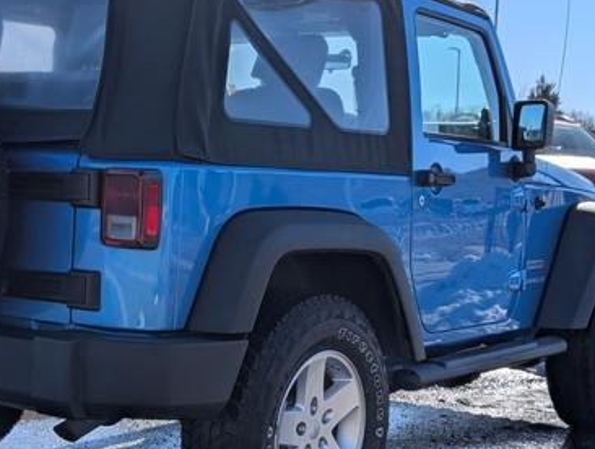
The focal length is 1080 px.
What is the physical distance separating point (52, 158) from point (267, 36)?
2.91ft

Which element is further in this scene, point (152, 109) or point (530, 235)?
point (530, 235)

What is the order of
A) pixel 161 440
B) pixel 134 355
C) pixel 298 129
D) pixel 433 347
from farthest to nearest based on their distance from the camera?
pixel 161 440 > pixel 433 347 > pixel 298 129 > pixel 134 355

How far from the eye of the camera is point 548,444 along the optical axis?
5848 millimetres

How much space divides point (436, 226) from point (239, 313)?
4.62 feet

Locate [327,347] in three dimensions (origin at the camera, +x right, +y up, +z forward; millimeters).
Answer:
(106, -434, 3831)

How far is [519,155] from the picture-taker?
17.5ft

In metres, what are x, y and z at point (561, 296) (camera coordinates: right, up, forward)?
(1.32, -0.36, 5.53)

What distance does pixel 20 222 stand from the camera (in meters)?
3.52

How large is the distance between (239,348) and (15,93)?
124 cm

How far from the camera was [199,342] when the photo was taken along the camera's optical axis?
333cm

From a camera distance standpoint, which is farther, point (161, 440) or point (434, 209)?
point (161, 440)

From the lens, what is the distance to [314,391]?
3.85 metres

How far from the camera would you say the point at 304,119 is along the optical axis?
12.9 ft

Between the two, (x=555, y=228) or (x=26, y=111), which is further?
(x=555, y=228)

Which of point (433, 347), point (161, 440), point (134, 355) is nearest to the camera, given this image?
point (134, 355)

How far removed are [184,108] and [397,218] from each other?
1193 millimetres

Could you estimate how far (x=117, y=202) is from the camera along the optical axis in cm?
334

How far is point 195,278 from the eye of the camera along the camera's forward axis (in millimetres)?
3411

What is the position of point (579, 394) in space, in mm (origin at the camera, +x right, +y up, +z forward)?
(1489, -900, 5836)

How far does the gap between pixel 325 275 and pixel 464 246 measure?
2.89 feet

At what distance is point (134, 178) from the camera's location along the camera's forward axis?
332 centimetres

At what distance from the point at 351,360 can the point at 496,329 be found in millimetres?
1448
